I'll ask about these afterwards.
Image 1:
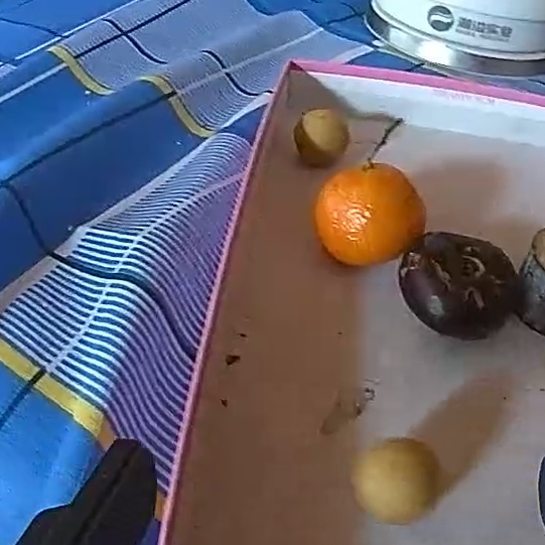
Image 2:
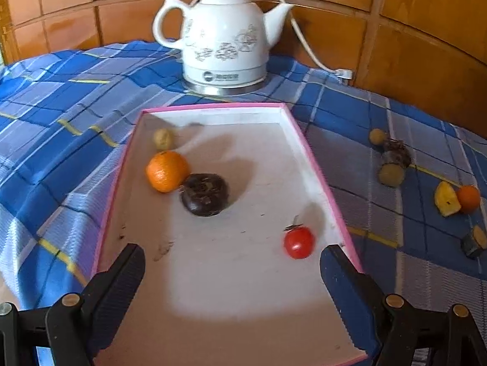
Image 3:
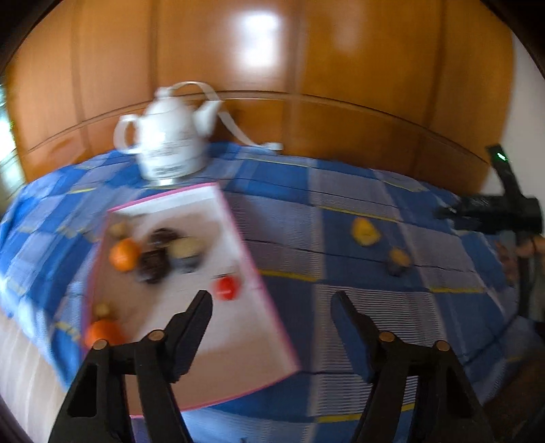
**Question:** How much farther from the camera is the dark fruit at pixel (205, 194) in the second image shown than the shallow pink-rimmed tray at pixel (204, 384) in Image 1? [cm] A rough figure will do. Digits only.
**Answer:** 5

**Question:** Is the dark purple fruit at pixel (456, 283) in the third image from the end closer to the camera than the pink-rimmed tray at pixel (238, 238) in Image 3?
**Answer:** yes

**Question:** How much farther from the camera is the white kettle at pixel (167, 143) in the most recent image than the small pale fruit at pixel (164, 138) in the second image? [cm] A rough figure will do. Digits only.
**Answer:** 5

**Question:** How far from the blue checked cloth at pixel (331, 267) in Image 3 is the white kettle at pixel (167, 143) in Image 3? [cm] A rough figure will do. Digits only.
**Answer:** 35

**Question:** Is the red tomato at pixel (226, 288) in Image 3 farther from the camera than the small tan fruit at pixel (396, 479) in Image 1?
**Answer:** yes

